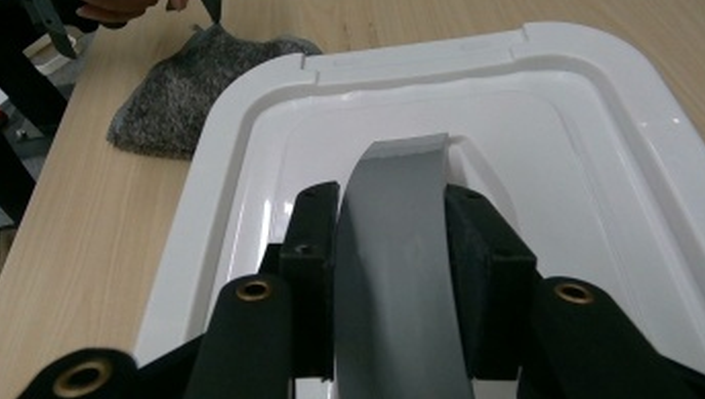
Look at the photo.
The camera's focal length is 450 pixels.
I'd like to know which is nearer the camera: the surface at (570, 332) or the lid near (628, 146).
surface at (570, 332)

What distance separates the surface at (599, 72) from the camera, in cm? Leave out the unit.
16.7

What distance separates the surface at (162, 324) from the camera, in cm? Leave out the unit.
11.3

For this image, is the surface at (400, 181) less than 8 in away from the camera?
Yep

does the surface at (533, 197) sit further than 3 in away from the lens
Yep

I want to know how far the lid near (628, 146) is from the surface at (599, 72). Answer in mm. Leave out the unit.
38

